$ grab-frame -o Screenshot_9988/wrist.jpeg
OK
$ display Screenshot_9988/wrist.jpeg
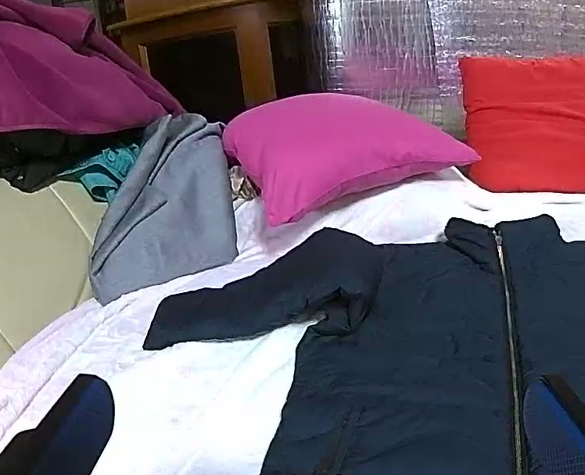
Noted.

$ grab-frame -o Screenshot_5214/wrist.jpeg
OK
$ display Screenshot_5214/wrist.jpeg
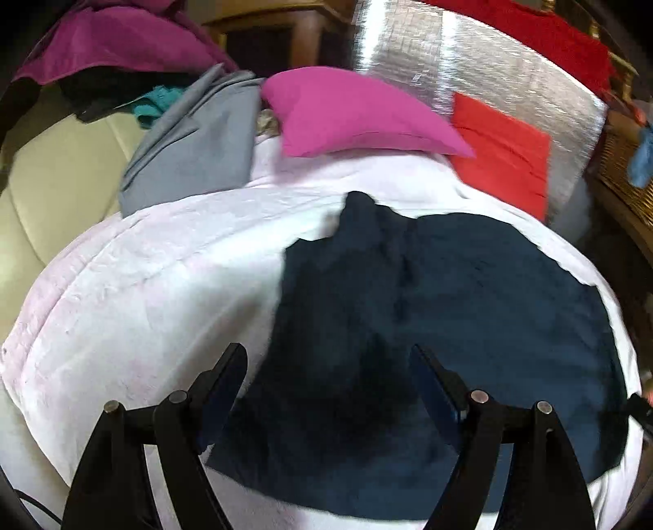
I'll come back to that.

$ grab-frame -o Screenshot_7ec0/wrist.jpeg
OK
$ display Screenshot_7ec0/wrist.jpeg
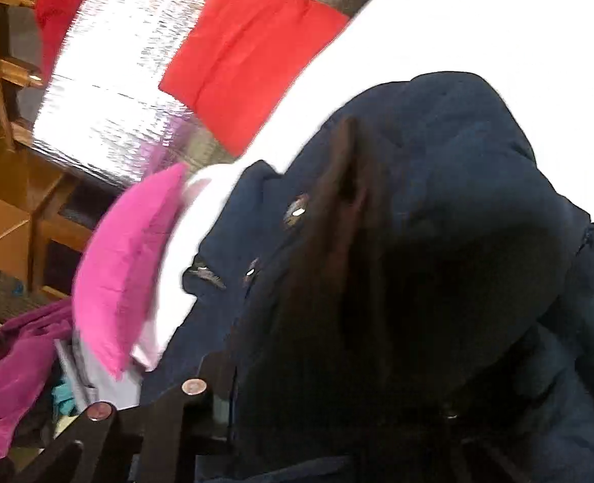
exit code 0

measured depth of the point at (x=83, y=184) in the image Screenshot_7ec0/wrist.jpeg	34in
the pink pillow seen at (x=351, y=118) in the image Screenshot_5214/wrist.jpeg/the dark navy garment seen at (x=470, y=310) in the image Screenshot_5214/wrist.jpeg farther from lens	the pink pillow
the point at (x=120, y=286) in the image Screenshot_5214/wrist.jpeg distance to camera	9in
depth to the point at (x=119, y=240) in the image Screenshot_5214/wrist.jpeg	11in
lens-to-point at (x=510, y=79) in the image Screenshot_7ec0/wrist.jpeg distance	6in
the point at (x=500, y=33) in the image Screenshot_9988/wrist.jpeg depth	41in
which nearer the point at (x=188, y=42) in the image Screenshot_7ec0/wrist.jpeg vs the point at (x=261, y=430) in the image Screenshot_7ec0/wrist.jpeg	the point at (x=261, y=430) in the image Screenshot_7ec0/wrist.jpeg
